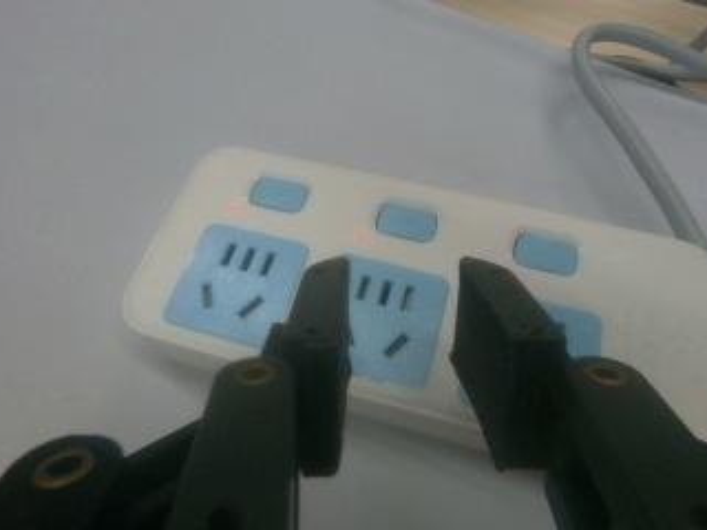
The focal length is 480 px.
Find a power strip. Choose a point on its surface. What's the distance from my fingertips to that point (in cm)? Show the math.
Where the fingertips would meet: at (399, 292), depth ≈ 11.2 cm
Power strip: at (272, 213), depth ≈ 15.1 cm
Forward = object depth - fingertip depth = 15.1 - 11.2 = 3.9 cm
Right of the fingertips ≈ -3.7 cm
Down from the fingertips ≈ -2.3 cm
Straight-line distance = √(forward² + right² + down²) = √(3.9² + (-3.7)² + (-2.3)²) = 5.8 cm
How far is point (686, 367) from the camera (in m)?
0.124
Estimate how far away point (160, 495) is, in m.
0.060
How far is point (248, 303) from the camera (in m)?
0.136
